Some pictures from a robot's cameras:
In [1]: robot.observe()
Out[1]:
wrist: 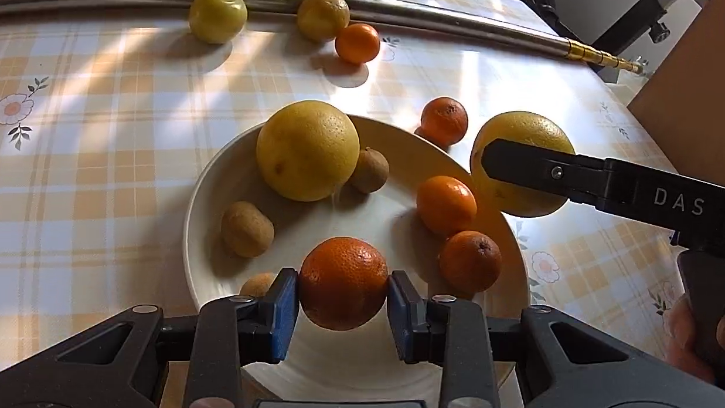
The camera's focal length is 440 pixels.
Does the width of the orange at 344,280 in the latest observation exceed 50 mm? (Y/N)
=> N.
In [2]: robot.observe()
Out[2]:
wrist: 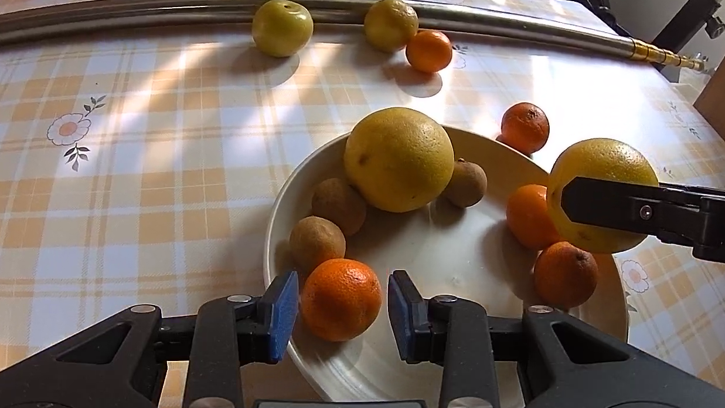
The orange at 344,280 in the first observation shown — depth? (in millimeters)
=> It's about 133 mm away.
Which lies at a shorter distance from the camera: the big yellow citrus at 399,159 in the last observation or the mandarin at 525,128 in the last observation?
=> The big yellow citrus is closest.
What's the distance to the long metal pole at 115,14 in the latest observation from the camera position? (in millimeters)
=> It's about 313 mm away.
